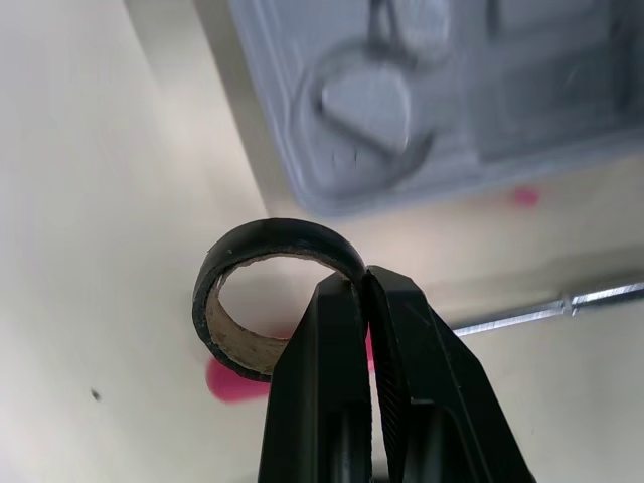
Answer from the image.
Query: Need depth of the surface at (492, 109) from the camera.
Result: approx. 116 millimetres
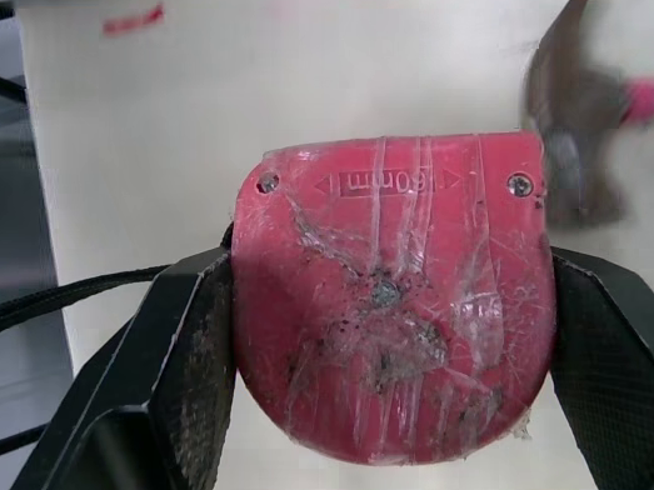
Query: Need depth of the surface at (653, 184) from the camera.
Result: approx. 130 millimetres
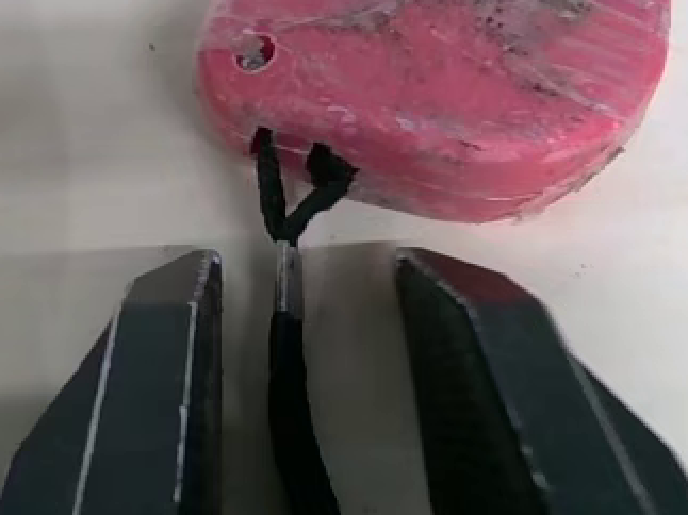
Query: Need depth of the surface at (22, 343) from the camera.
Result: approx. 93 millimetres
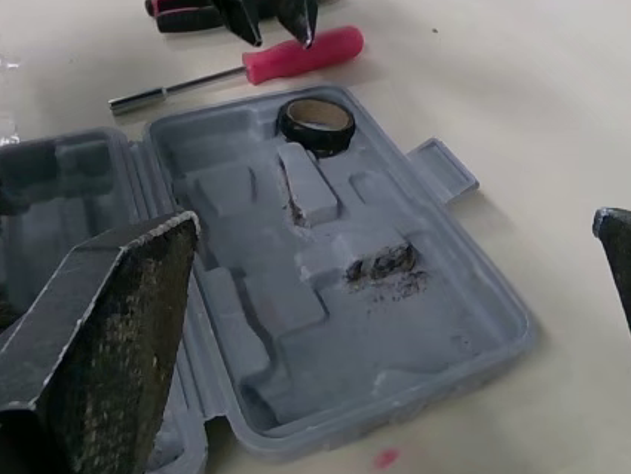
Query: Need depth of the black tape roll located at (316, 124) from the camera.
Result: approx. 322 millimetres
